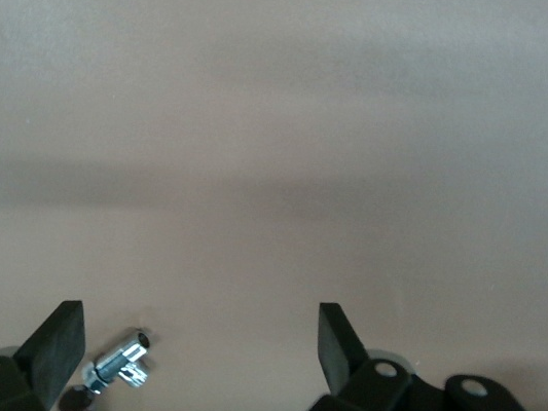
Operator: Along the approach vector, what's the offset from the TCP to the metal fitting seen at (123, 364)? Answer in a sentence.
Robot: Only counting the approach direction, the metal fitting seen at (123, 364) is forward of the fingertip plane by 15.1 centimeters.
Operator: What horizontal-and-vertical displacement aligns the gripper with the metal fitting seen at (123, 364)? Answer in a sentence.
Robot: The end effector points straight at the metal fitting seen at (123, 364) after shifting 7.4 centimeters left and 10.7 centimeters down.
